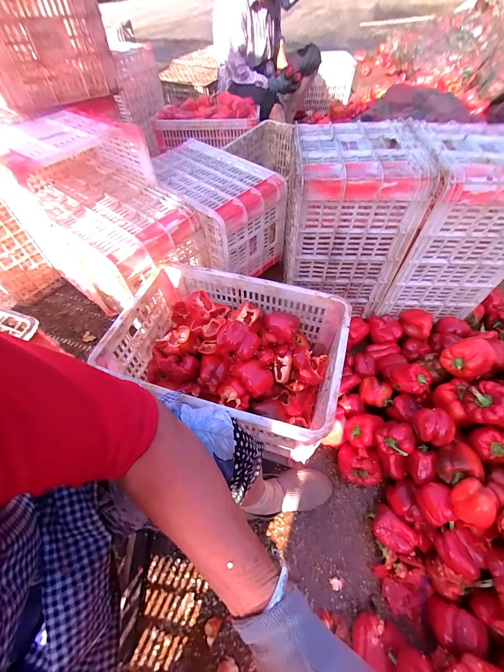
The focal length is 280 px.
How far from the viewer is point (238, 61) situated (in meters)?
1.373

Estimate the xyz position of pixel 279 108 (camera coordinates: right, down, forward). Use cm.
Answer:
(13.9, -116.8, 145.0)

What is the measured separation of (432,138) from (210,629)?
46.99 inches

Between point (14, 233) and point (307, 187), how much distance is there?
968 mm

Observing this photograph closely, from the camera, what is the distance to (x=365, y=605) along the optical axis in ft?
1.936

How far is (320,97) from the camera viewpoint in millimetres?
2014

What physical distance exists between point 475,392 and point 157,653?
845mm

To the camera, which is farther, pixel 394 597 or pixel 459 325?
pixel 459 325

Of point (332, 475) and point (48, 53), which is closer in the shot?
point (332, 475)

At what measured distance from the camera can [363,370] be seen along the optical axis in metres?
0.832

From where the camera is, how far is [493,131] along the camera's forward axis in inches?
27.80

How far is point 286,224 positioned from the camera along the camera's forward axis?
3.393 ft

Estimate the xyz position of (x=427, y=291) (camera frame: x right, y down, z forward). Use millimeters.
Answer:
(523, -133, 841)

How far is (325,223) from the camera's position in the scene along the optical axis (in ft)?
2.262

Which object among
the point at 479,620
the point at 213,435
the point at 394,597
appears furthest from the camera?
the point at 394,597

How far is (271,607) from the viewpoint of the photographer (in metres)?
0.220

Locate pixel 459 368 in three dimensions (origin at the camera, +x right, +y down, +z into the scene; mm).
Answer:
(505, 79, 685)

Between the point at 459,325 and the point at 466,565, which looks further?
the point at 459,325

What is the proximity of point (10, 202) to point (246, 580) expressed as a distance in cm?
117.2

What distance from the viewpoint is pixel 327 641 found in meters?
0.214

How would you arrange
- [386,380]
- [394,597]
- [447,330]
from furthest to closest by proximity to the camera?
[447,330]
[386,380]
[394,597]

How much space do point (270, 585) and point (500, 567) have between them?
564 millimetres

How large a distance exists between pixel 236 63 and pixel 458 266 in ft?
4.769
